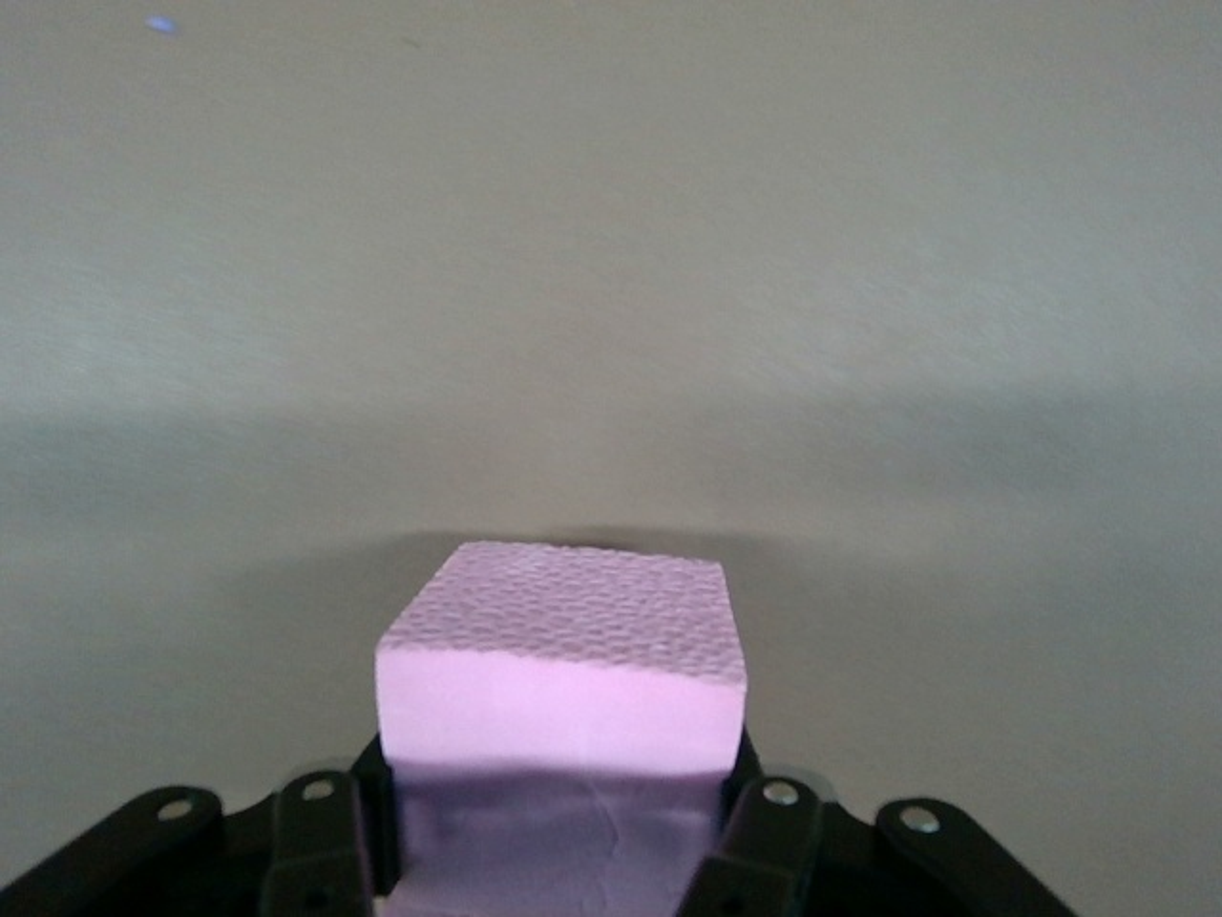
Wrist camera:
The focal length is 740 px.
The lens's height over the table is 0.211 m.
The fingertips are 0.053 m off the table.
